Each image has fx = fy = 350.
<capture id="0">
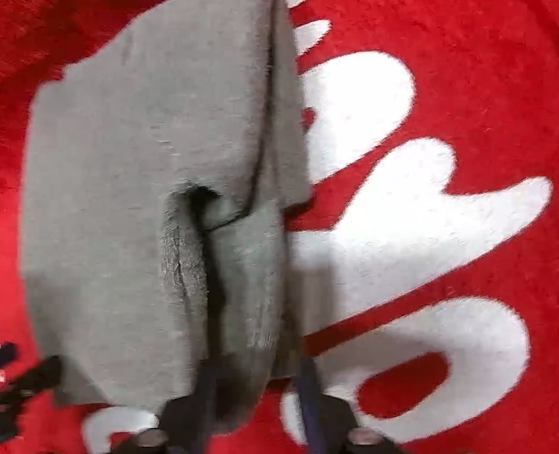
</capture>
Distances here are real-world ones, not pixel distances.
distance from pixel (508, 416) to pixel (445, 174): 4.7 inches
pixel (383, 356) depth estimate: 6.0 inches
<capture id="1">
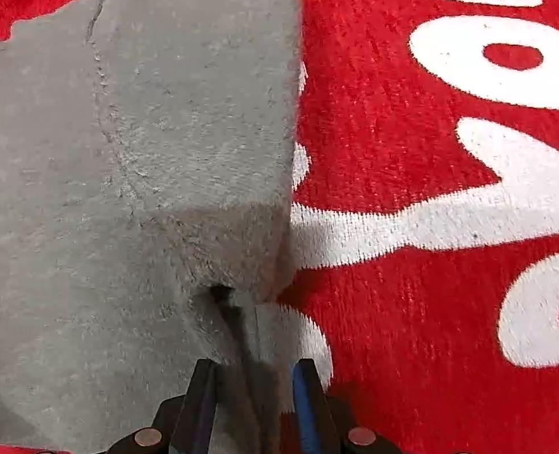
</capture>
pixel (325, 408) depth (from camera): 3.5 inches
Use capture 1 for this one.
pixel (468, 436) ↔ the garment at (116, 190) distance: 7.8 inches
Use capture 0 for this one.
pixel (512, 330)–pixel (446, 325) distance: 1.3 inches
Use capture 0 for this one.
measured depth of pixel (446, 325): 5.6 inches
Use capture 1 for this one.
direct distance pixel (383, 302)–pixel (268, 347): 2.1 inches
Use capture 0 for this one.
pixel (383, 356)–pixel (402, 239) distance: 2.2 inches
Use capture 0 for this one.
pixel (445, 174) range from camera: 6.1 inches
